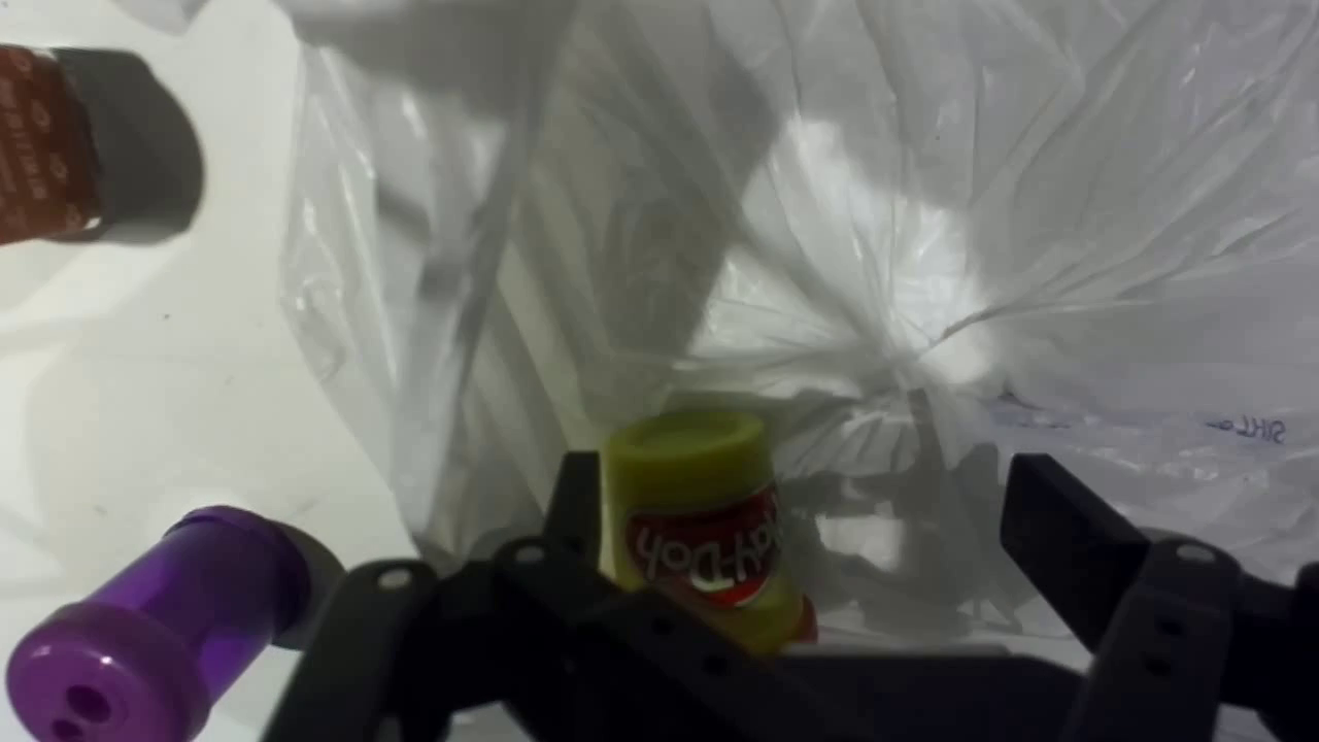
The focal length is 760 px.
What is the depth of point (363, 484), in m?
0.214
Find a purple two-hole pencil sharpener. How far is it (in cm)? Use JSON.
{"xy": [139, 652], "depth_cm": 17.5}
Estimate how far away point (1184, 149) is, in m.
0.154
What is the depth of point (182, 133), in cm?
18.4
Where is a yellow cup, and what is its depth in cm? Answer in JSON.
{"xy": [688, 470], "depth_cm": 16.0}
